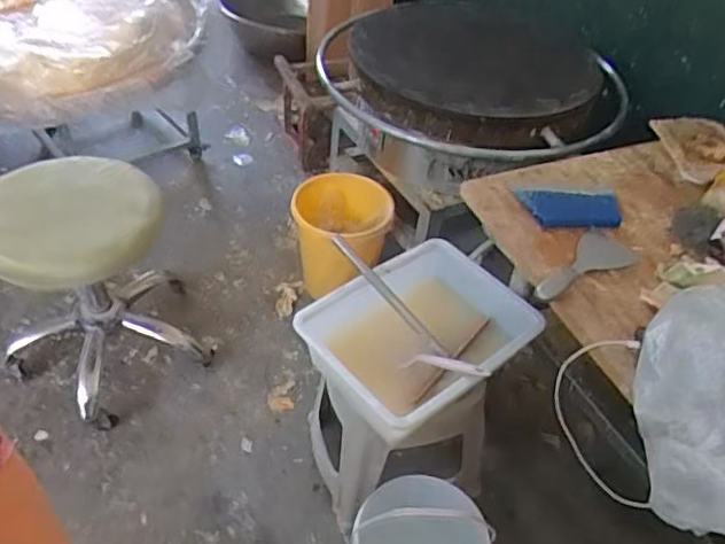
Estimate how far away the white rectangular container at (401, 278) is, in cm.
110.4
